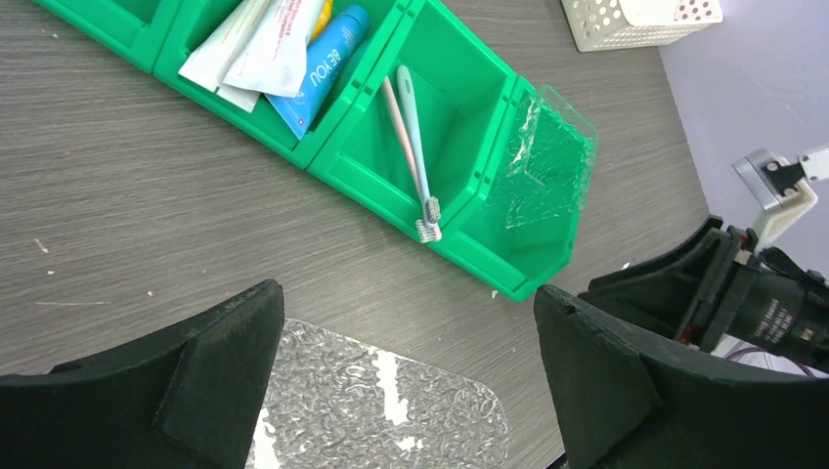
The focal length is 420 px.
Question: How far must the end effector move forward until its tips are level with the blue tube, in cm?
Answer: 25.0

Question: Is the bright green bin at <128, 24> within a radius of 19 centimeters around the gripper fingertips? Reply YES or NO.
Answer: NO

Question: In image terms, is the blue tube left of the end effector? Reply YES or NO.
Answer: YES

